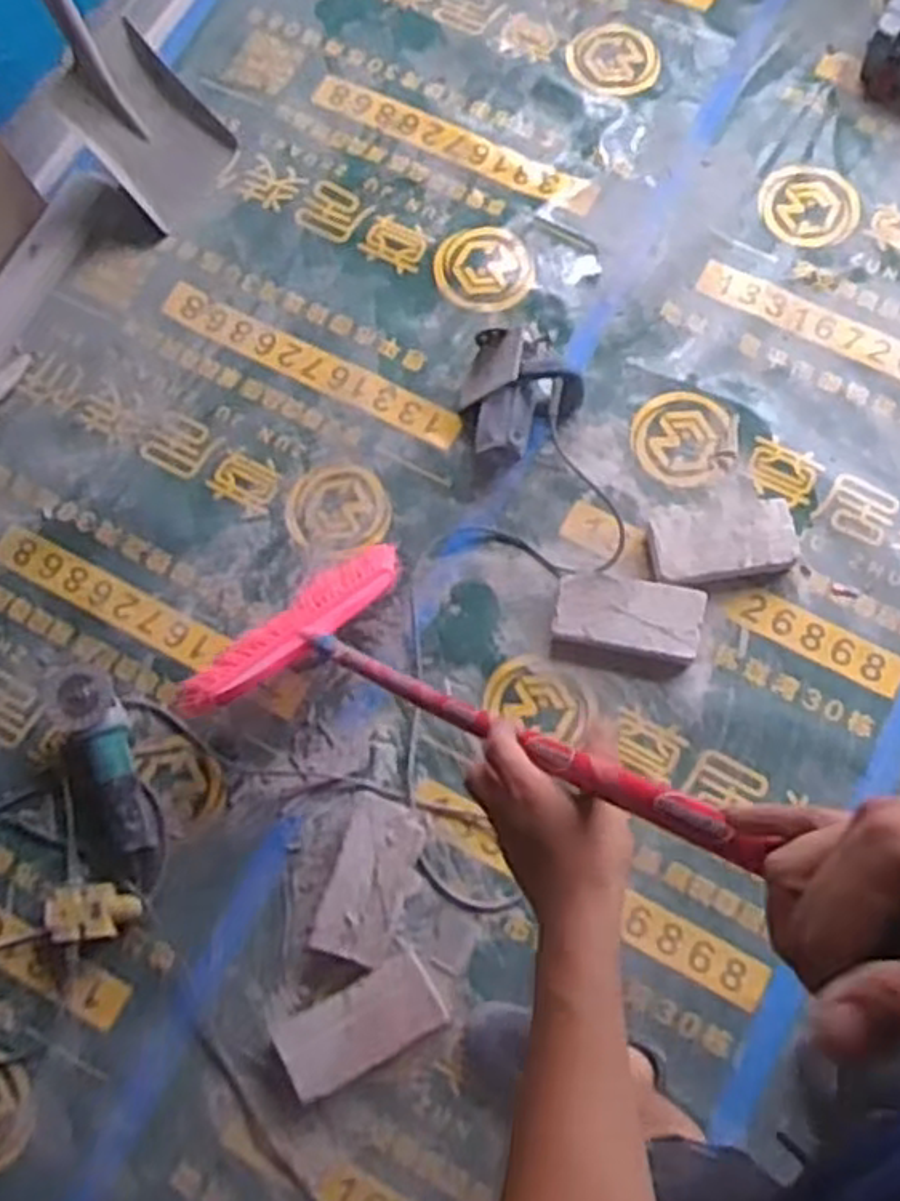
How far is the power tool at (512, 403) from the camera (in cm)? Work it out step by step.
Opposite edges: (510, 326), (510, 462)
Actual size parallel to the image plane ≈ 21.1 cm
Size in pixels = 462 - 326 = 136 px
Focal length ≈ 1020 px
Depth = focal length · actual size / size in pixels = 1020 · 21.1 / 136 = 158.2 cm
